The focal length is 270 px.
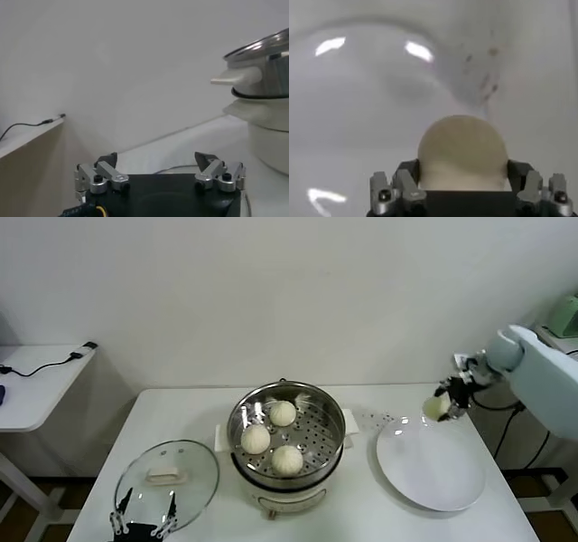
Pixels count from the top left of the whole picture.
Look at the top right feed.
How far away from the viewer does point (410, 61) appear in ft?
1.19

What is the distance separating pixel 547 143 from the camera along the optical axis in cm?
40.9

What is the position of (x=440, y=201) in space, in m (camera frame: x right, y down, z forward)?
(0.004, 0.054, 0.158)

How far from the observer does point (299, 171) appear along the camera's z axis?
0.34 meters

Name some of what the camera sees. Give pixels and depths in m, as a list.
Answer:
- bare plate [310,139]: 0.345 m

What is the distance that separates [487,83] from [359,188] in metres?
0.23

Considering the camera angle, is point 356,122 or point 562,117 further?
point 562,117

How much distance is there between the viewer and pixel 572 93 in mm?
422

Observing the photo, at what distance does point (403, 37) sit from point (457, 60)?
0.09 metres

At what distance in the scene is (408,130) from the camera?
1.209ft

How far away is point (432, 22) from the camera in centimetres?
38.7

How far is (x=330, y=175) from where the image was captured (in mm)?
348

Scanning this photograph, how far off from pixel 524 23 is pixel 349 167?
1.104ft

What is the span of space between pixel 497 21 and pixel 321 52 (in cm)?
25.8

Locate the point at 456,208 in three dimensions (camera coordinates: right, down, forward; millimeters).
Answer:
(13, 56, 150)

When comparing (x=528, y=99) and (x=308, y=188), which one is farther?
(x=528, y=99)

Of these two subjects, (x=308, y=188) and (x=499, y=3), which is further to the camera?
(x=499, y=3)

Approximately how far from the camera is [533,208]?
14.5 cm
